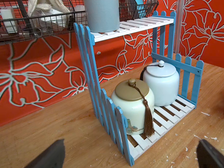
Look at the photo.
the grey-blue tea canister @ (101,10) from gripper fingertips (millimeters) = 256
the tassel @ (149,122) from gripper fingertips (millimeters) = 267
